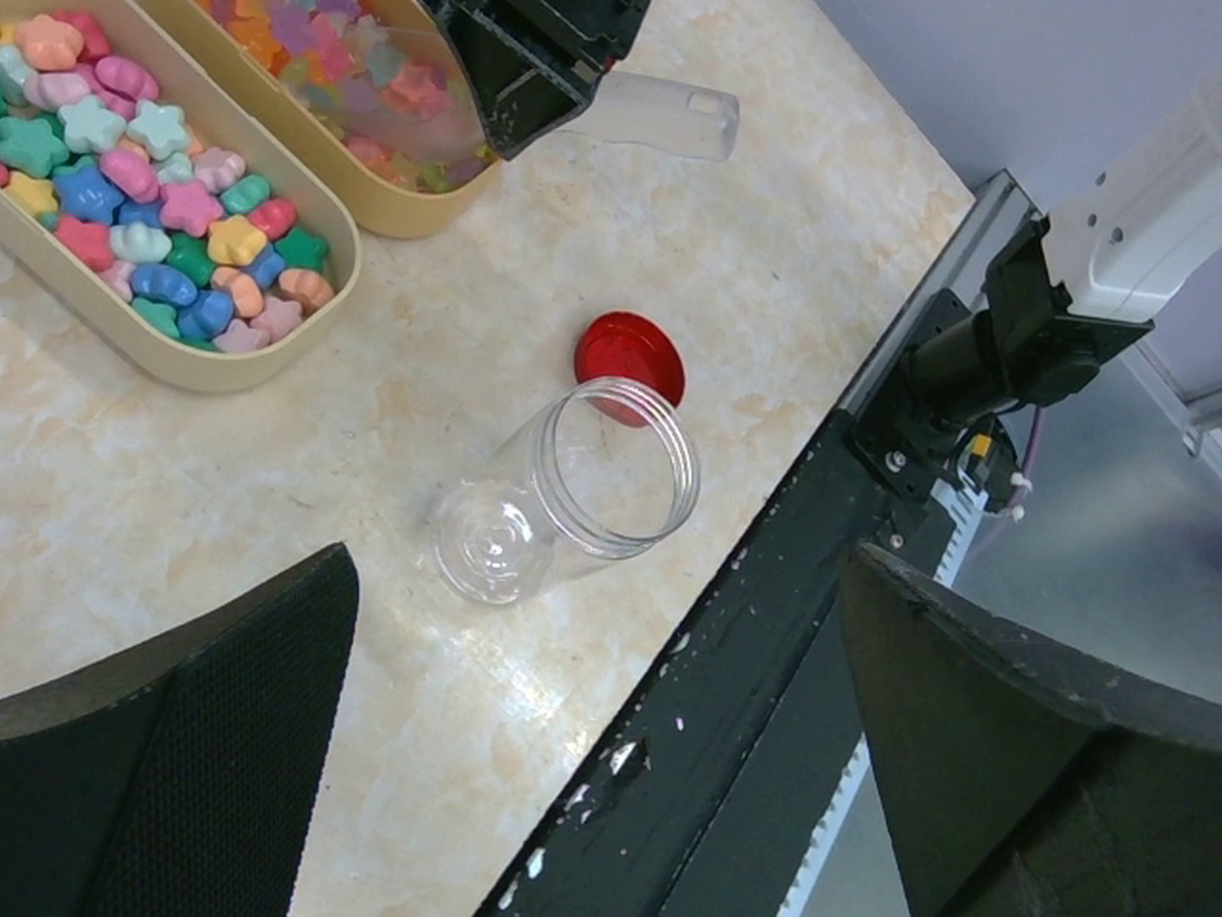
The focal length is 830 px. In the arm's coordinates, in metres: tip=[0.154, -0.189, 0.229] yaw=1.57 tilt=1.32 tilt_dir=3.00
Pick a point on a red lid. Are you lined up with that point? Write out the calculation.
Red lid: pixel (627, 348)
Where the gripper would land if it went straight down: (339, 706)
Gap right in the image ~ 0.132 m
Gap up in the image ~ 0.199 m
Image right, in the arm's axes = (cos(yaw), sin(yaw)) = (cos(1.57), sin(1.57)) = (0.001, 1.000)
Image up, in the arm's axes = (-sin(yaw), cos(yaw)) = (-1.000, 0.001)
Move = gap right * image right + gap up * image up = 0.132 * (0.001, 1.000) + 0.199 * (-1.000, 0.001) = (-0.199, 0.132) m
New position = tip + move = (0.154, -0.189) + (-0.199, 0.132) = (-0.045, -0.057) m
Length of the move = sqrt((-0.199)**2 + 0.132**2) = 0.239 m
Lined up (within 0.02 m)? 0.239 >= 0.02, so no
